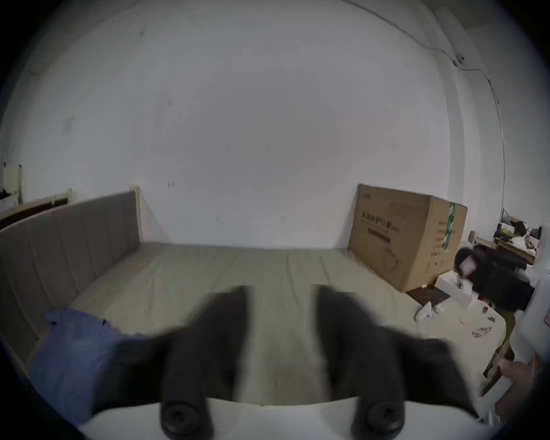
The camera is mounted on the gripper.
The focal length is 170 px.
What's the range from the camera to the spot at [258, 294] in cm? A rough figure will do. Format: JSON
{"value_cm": 65}

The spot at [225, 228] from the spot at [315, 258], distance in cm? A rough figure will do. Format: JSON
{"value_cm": 60}

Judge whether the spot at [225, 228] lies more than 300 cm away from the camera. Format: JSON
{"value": false}

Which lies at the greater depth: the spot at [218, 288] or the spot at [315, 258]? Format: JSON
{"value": "spot at [315, 258]"}

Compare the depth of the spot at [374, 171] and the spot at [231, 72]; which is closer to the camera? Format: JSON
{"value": "spot at [231, 72]"}

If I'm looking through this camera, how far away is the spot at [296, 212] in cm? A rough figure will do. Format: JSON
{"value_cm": 111}

